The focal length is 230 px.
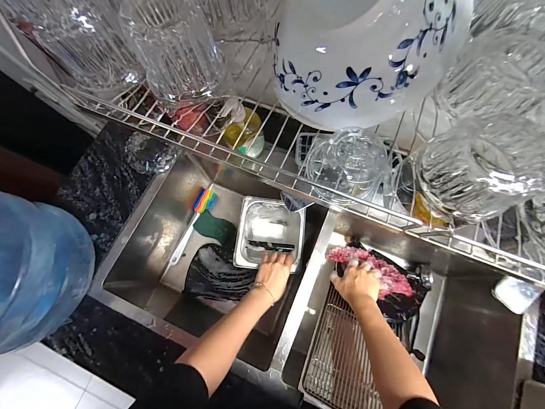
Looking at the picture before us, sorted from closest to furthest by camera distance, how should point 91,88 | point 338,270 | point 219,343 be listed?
point 91,88
point 219,343
point 338,270

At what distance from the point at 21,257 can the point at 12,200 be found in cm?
9.7

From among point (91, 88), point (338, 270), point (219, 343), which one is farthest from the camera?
point (338, 270)

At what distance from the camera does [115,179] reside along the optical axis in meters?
0.54

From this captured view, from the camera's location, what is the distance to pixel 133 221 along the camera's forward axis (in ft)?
1.69

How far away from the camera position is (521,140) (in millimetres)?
173

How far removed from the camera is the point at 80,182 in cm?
54.1

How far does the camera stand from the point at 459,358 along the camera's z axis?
55.6cm

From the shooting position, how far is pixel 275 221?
725 mm

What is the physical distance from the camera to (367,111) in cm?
21.4

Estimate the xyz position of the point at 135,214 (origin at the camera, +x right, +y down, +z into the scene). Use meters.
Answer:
(-0.304, 0.023, 0.518)

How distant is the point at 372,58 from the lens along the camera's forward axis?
0.599 feet

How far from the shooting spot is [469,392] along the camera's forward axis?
48.1cm

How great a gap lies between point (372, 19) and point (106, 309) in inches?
23.87

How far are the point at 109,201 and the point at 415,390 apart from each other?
2.142 ft

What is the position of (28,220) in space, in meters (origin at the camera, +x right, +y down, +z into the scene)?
(-0.365, 0.023, 0.349)

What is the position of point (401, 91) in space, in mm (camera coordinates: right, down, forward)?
(111, -97, 201)

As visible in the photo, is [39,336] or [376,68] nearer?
[376,68]

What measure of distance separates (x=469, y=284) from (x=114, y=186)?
920 millimetres

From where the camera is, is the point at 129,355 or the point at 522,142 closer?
the point at 522,142

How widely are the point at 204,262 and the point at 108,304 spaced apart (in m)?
0.27

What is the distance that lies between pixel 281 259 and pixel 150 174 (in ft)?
1.18

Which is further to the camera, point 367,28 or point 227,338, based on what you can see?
point 227,338
